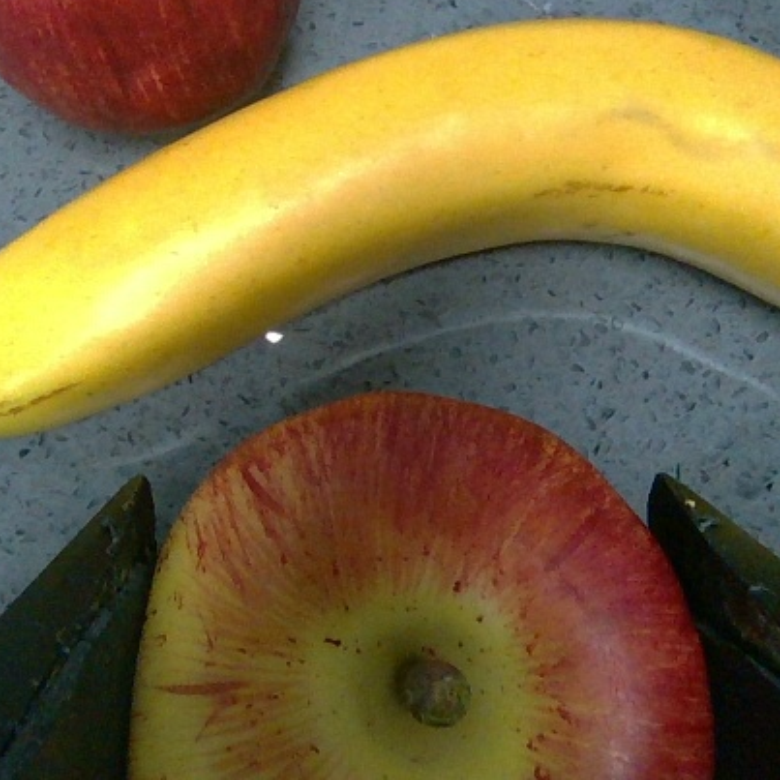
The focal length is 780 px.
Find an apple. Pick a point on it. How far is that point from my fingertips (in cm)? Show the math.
Where the fingertips would meet: at (384, 489), depth ≈ 10.2 cm
Apple: at (424, 608), depth ≈ 7.6 cm
Forward = object depth − fingertip depth = 7.6 − 10.2 = -2.6 cm
Right of the fingertips ≈ 0.2 cm
Down from the fingertips ≈ 0.6 cm
Straight-line distance = √(forward² + right² + down²) = √((-2.6)² + 0.2² + 0.6²) = 2.7 cm
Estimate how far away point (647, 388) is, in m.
0.150
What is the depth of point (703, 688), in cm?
7.5
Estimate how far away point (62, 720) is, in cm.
6.6
